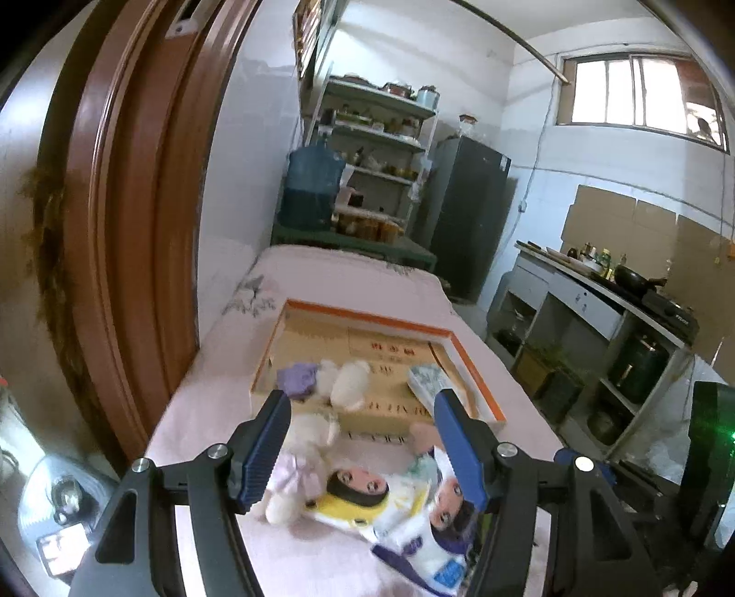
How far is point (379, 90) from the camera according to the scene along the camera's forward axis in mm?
1757

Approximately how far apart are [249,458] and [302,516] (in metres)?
0.162

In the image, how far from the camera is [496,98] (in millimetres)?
2123

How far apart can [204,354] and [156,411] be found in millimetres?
102

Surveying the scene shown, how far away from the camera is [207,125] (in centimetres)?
19.7

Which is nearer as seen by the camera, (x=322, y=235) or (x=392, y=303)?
(x=392, y=303)

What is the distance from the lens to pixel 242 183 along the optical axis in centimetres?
42.4

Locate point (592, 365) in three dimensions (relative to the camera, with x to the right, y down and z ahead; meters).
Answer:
(1.197, 0.237, 1.106)

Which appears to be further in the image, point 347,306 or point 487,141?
point 487,141

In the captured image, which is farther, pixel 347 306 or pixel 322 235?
pixel 322 235

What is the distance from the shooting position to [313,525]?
0.585 feet

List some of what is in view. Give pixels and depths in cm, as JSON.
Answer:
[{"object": "yellow collar", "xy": [368, 498], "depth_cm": 19.2}, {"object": "lilac dress", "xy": [294, 469], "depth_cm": 18.4}]

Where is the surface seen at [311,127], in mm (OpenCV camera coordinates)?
(-425, -1562, 1862)

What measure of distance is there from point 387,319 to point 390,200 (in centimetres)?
229.3

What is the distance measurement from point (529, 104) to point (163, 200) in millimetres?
3233

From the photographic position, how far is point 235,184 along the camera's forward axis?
0.380 metres

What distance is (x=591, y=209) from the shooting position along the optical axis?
4.585 ft

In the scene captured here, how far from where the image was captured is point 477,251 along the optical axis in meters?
2.448
